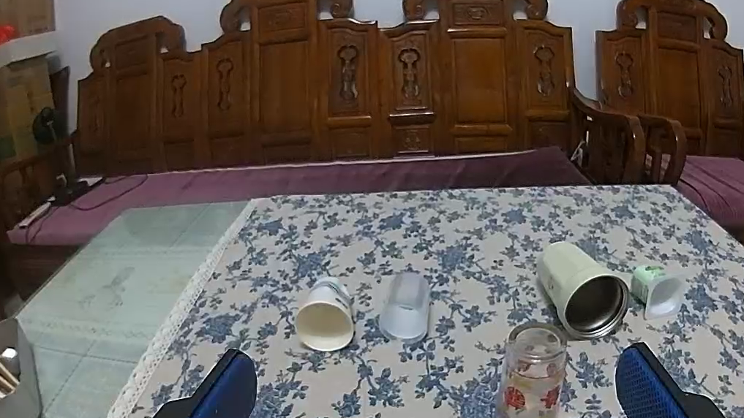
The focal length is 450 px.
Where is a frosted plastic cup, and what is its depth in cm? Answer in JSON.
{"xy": [407, 306], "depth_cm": 53.7}
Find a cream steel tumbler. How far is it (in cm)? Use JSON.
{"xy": [584, 290], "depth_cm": 54.5}
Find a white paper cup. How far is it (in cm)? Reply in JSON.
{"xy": [328, 314], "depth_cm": 51.4}
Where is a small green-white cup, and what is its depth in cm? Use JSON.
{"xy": [657, 290], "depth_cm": 55.1}
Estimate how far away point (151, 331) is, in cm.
54.5
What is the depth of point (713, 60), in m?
1.513
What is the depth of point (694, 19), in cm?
147.2
